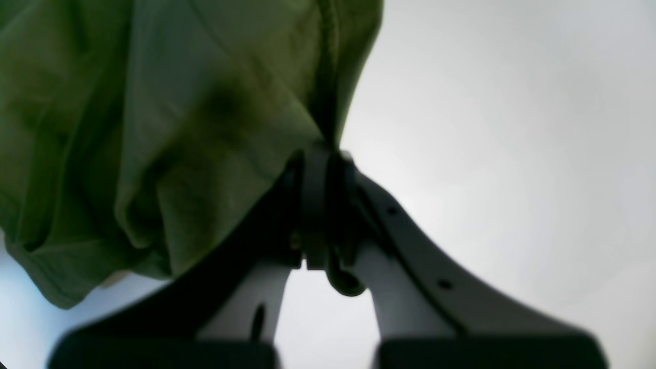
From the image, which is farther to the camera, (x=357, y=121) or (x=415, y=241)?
(x=357, y=121)

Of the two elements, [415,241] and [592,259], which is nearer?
[415,241]

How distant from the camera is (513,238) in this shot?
22.7cm

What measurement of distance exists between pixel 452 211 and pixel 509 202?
4.8cm

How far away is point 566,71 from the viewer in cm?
20.1

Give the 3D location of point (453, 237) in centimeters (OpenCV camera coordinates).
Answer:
(9.8, 4.1, 22.0)

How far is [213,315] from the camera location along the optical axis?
0.049 meters

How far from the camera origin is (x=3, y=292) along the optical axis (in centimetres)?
18.5

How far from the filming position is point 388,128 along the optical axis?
0.196 m

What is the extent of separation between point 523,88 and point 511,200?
0.084 m

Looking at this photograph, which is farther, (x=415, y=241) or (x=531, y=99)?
(x=531, y=99)

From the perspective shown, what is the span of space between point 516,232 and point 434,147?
10.4 cm

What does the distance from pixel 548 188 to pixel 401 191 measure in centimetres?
12.3

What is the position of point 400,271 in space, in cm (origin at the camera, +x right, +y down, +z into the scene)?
(1.6, 2.0, 6.4)

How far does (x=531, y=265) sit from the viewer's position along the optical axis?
0.236 m

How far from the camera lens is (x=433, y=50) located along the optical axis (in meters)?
0.188

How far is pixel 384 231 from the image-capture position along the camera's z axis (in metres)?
0.076

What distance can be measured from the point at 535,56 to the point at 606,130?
0.086 m

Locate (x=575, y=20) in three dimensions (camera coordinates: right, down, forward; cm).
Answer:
(17.3, -11.5, 19.4)

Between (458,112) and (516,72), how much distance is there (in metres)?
0.050

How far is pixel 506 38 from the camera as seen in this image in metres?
0.191
